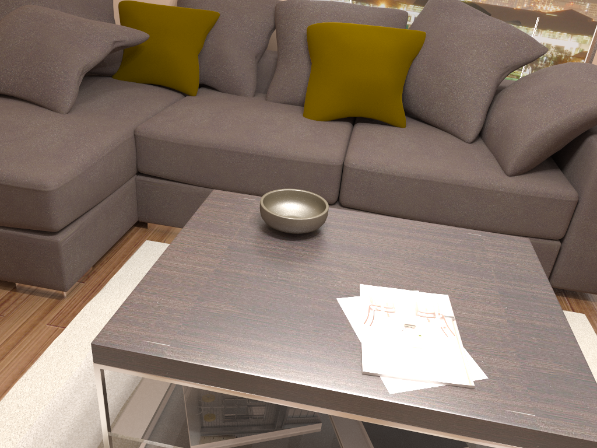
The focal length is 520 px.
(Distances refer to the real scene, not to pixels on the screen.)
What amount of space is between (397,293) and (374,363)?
0.29 metres

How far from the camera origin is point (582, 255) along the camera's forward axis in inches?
91.3

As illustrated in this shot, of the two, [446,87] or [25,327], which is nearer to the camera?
[25,327]

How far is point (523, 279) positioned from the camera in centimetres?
151

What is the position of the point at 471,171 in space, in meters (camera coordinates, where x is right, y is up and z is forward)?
(0.76, 0.23, 2.28)

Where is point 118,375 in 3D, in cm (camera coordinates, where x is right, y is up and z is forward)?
(-62, -52, 178)

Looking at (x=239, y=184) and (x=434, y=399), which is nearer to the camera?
(x=434, y=399)

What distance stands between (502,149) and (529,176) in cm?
17

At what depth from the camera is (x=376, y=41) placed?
2.69 meters

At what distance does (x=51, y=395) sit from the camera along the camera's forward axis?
168 centimetres

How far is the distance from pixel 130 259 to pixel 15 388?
831 millimetres

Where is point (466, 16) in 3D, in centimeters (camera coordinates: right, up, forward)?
(89, 110, 273)

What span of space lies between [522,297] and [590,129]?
4.23 ft

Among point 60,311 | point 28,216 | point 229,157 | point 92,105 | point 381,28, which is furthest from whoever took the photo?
point 381,28

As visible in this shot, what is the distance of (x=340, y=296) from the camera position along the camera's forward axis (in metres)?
1.36

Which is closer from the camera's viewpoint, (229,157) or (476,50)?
(229,157)

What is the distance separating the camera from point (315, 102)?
2706mm

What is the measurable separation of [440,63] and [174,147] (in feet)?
4.63

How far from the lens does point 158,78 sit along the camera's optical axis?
2.98 m

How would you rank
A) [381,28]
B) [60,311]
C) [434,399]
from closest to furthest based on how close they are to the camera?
[434,399] < [60,311] < [381,28]

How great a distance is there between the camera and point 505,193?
7.35 feet

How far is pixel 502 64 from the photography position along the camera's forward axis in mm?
2534

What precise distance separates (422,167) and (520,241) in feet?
2.21
